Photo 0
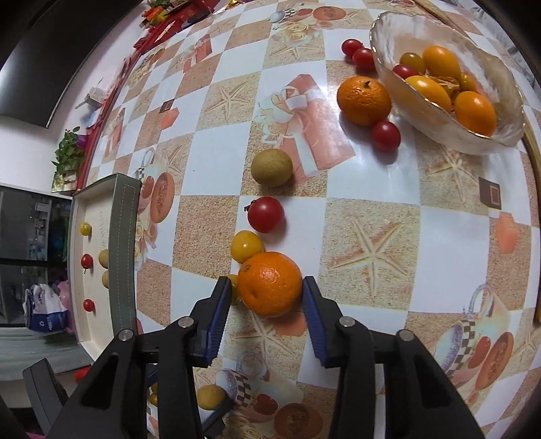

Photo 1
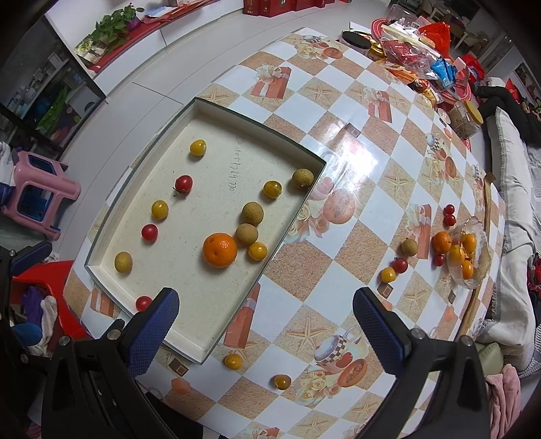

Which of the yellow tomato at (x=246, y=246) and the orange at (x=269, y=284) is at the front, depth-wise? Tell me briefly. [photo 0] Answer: the orange
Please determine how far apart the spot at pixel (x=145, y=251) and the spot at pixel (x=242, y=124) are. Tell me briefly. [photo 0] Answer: approx 16.0cm
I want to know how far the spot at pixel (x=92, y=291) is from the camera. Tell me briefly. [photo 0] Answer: Looks like 24.7cm.
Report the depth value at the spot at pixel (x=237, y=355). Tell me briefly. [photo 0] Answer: Approximately 14.1cm.
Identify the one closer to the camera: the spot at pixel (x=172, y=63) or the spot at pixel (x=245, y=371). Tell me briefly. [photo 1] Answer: That would be the spot at pixel (x=245, y=371).
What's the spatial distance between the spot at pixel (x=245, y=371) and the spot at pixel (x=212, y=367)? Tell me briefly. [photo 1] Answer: Roughly 4.5cm.
